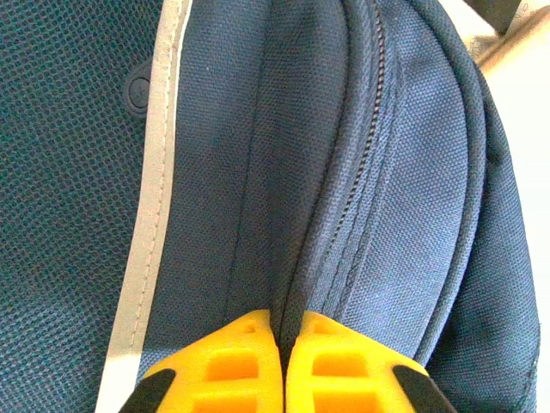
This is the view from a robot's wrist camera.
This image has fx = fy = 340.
Operator: Depth check: is the point at (x=292, y=144) in front of the point at (x=399, y=372) from the camera's point of view? Answer yes or no.
Robot: no
Operator: Does the point at (x=182, y=198) or the point at (x=290, y=278) sit farther from the camera?
Robot: the point at (x=182, y=198)
Operator: Which is closest to the camera between the point at (x=280, y=333) and the point at (x=148, y=227)?
Robot: the point at (x=280, y=333)
Operator: What's the distance from my viewpoint to the point at (x=378, y=230)? Give it in cm. A rough figure will do.
Robot: 10 centimeters
Operator: If I drew a straight line from the point at (x=280, y=333) to the point at (x=182, y=198), how long would it be? Give it in cm. A rough figure will do.
Robot: 5 centimeters
